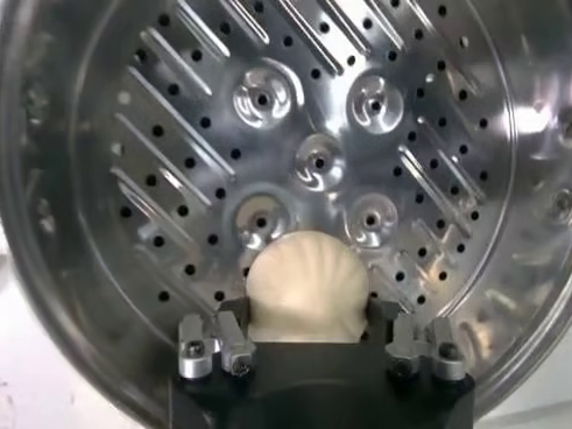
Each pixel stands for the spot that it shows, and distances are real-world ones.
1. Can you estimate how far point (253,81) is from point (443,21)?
About 12.8 cm.
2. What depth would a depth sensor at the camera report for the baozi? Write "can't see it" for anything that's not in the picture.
About 21.0 cm.
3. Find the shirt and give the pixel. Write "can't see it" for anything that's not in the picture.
can't see it
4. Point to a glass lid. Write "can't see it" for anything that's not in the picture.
can't see it
